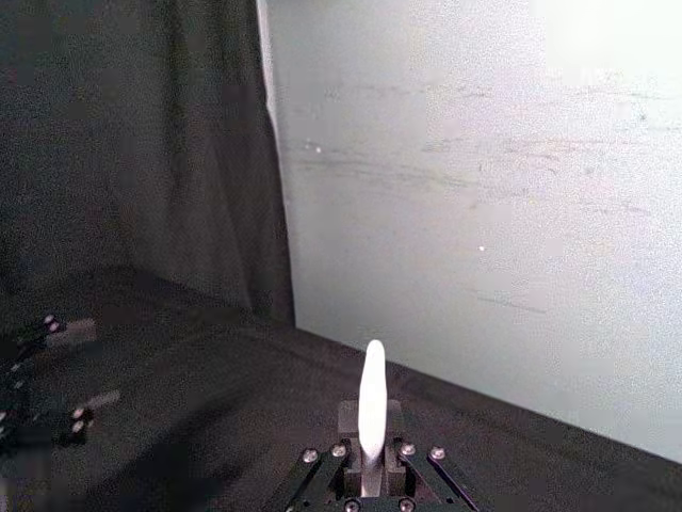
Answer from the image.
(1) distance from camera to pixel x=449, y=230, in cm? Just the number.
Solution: 71.4
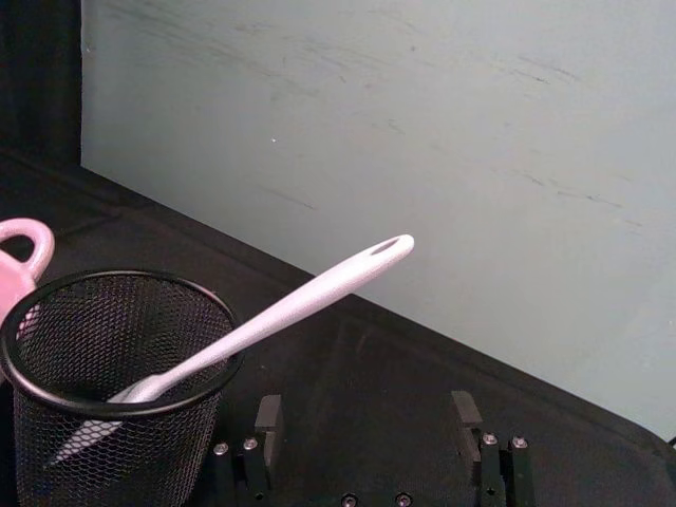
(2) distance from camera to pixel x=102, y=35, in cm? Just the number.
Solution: 77.0
